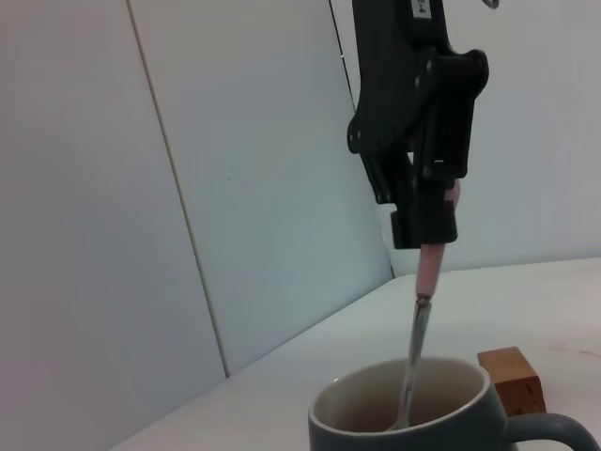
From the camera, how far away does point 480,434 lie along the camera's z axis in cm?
21.6

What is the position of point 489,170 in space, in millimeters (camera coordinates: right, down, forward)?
(256, -75, 753)

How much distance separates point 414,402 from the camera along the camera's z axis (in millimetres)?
265

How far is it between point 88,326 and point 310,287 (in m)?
0.305

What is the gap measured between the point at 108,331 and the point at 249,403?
0.142 metres

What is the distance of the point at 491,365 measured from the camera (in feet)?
1.252

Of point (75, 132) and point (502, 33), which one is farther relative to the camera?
point (502, 33)

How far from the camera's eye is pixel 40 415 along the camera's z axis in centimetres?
45.8

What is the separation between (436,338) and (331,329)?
0.160 metres

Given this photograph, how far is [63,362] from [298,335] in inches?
11.72

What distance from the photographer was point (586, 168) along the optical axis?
681 mm

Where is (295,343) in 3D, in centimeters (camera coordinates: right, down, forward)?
(0.1, 13.6, 67.4)

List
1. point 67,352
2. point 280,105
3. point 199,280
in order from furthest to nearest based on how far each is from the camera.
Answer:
1. point 280,105
2. point 199,280
3. point 67,352

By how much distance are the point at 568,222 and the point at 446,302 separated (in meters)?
0.186

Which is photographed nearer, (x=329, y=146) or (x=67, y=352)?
(x=67, y=352)

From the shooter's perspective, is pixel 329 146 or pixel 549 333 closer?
pixel 549 333

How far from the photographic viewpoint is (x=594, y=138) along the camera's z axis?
0.669 metres

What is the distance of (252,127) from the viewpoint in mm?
682

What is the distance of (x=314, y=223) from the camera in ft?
2.462

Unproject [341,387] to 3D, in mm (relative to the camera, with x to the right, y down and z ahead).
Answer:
(22, 74, 267)

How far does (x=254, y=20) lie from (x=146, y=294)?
0.370 m

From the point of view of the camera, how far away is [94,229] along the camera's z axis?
0.510 m

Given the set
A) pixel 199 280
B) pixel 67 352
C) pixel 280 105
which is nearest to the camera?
pixel 67 352
